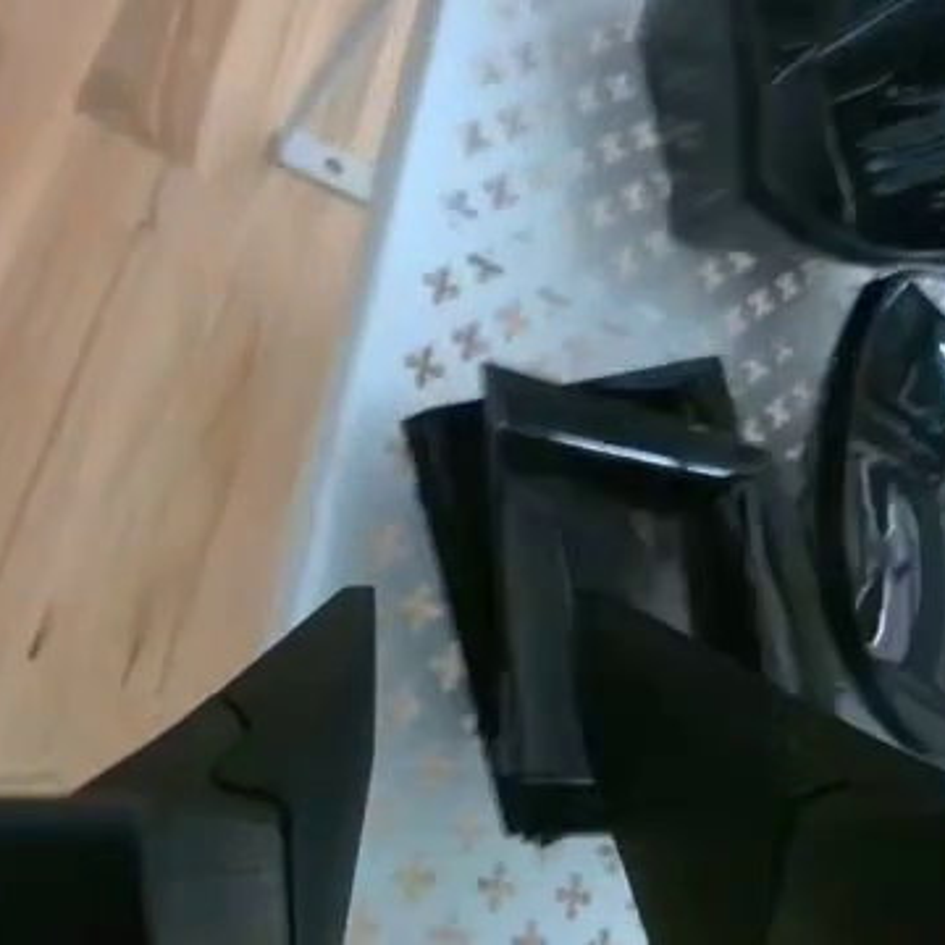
The side-to-side move that centers the gripper on the rounded glossy black dish at <943, 526> is 10.0 centimetres right.
Depth-wise, along the approach, the rounded glossy black dish at <943, 526> lies in front of the fingers by 6.0 centimetres.
From the end effector fingertips to the white perforated metal rack at <471, 237> it is 7.9 centimetres.
